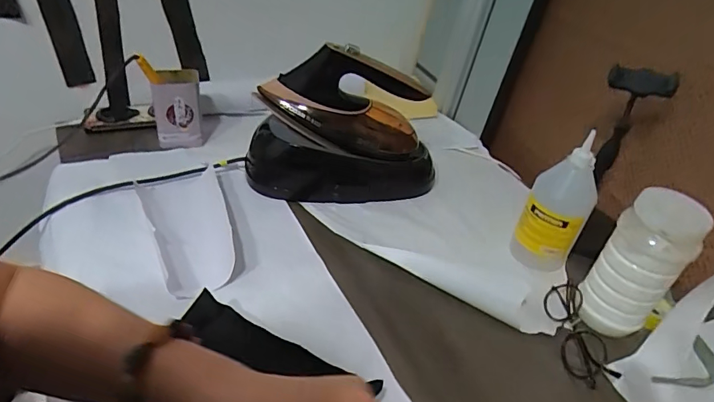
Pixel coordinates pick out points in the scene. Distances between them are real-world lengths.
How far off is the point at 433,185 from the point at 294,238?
271mm

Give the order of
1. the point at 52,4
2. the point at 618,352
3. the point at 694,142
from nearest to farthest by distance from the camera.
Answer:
the point at 618,352
the point at 694,142
the point at 52,4

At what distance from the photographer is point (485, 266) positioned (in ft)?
1.941

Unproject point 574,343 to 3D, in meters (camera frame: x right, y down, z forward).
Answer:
(0.257, 0.168, 0.531)

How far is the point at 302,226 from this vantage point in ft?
2.101

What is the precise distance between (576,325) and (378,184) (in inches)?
13.17

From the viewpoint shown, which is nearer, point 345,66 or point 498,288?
point 498,288

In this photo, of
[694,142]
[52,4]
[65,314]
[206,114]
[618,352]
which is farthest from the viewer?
[206,114]

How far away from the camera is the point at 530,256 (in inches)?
24.76

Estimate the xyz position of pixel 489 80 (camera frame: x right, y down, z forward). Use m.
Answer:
(0.264, -0.241, 0.896)

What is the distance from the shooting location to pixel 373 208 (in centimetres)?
69.6

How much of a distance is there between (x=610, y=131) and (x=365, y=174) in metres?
0.356

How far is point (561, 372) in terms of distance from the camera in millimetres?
505

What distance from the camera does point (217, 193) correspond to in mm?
632

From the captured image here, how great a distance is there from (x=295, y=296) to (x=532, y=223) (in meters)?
0.329

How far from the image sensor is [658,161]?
0.656 metres

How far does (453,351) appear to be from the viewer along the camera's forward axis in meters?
0.506

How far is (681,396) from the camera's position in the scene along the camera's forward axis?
48.7 cm

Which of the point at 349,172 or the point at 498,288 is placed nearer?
the point at 498,288

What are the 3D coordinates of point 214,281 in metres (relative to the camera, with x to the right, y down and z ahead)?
(-0.166, 0.093, 0.521)

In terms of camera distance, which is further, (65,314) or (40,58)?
(40,58)

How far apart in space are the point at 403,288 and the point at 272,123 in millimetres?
328

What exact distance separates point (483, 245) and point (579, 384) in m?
0.229
